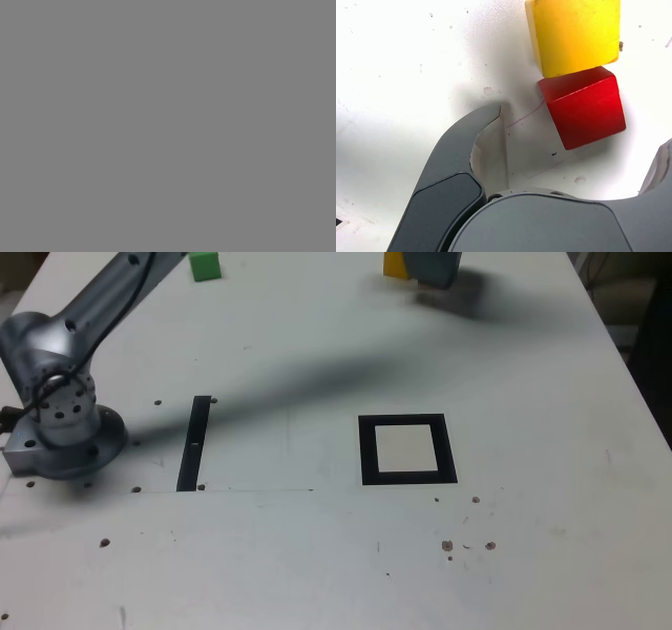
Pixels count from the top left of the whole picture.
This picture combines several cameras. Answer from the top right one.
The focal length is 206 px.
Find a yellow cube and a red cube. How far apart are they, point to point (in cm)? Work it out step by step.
Yellow cube: at (574, 34), depth ≈ 10.0 cm
Red cube: at (582, 107), depth ≈ 12.1 cm
Difference across the image ≈ 3.6 cm
Depth difference = 12.1 - 10.0 = 2.1 cm
Distance = √(difference across the image² + depth difference²) = √(3.6² + 2.1²) = 4.2 cm
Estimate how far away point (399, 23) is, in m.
0.136
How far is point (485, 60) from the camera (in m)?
0.147
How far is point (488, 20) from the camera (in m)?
0.134
